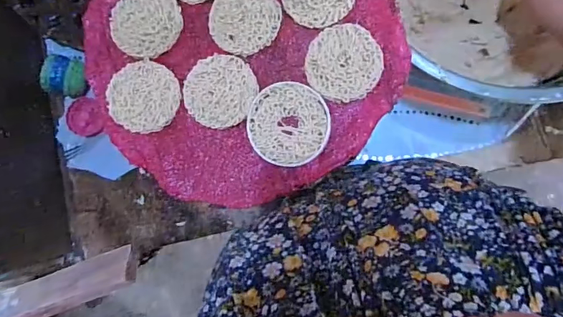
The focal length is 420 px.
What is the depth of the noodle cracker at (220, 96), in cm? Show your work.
Edges: (182, 90), (259, 90)
Physical span ≈ 8.3 cm
Span in the image = 259 − 182 = 77 px
Depth = focal length × physical span / span in the image = 420 × 8.3 / 77 = 45.3 cm
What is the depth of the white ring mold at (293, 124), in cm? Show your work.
Edges: (288, 81), (288, 167)
Physical span ≈ 9.1 cm
Span in the image = 167 − 81 = 86 px
Depth = focal length × physical span / span in the image = 420 × 9.1 / 86 = 44.4 cm
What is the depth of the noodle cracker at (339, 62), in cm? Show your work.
Edges: (304, 63), (384, 63)
Physical span ≈ 8.3 cm
Span in the image = 384 − 304 = 80 px
Depth = focal length × physical span / span in the image = 420 × 8.3 / 80 = 43.6 cm
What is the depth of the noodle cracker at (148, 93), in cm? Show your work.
Edges: (105, 98), (181, 98)
Physical span ≈ 8.3 cm
Span in the image = 181 − 105 = 76 px
Depth = focal length × physical span / span in the image = 420 × 8.3 / 76 = 45.9 cm
